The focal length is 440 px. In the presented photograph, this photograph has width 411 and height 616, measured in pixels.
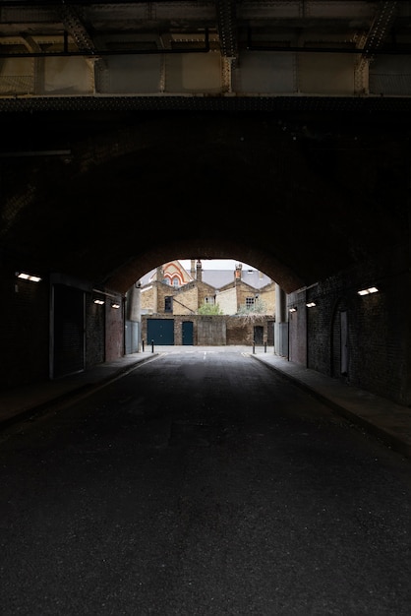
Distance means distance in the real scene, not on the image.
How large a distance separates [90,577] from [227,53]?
648 centimetres

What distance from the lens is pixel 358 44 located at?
648 cm

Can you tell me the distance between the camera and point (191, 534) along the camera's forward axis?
363cm

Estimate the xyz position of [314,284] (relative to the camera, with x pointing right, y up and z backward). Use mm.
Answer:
(4449, 946, -18000)

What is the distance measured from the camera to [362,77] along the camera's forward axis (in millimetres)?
6801

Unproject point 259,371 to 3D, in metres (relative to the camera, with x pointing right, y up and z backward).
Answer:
(2.31, -2.74, -18.97)

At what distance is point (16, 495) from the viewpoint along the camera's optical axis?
452cm

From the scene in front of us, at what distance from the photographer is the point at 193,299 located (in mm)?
63938

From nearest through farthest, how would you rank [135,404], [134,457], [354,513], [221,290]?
[354,513] → [134,457] → [135,404] → [221,290]

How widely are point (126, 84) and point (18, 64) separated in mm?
1736

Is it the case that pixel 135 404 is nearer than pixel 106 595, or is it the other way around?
pixel 106 595

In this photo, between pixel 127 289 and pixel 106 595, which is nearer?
pixel 106 595

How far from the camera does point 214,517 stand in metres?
3.97

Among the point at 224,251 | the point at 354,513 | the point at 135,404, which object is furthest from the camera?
the point at 224,251

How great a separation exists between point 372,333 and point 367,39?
23.8ft

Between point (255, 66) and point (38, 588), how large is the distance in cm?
712

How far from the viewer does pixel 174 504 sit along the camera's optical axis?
14.0ft

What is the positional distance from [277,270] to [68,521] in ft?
63.0

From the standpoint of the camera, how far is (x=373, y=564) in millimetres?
3180

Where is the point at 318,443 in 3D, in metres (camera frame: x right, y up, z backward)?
(1.71, -2.05, -6.66)

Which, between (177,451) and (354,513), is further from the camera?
(177,451)

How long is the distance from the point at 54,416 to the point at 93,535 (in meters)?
5.70

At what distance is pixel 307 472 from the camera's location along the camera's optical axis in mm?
5250
